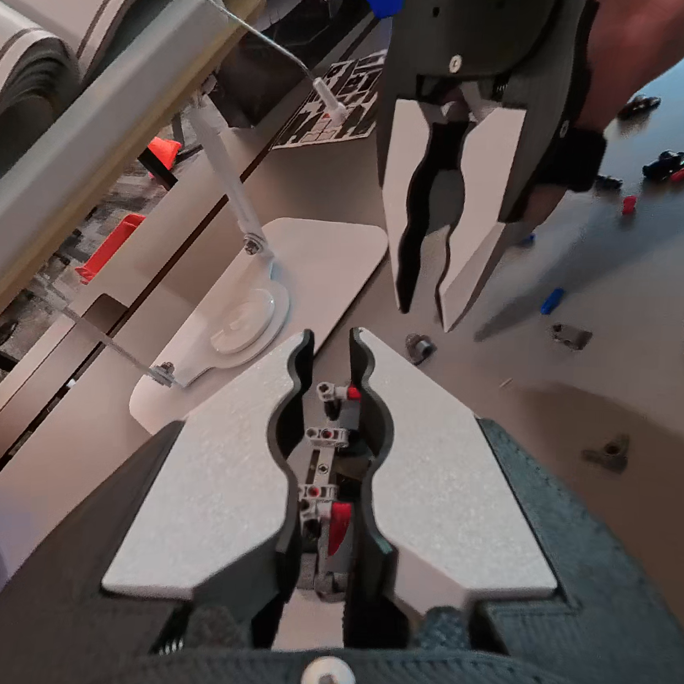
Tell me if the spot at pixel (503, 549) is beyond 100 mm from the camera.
No.
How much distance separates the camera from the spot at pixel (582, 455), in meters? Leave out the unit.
0.189
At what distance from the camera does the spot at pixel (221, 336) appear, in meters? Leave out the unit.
0.352
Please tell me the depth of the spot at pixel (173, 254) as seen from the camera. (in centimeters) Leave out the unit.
51.9
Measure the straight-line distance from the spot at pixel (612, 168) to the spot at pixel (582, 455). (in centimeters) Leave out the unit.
18.2
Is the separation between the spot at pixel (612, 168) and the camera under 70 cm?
Yes.
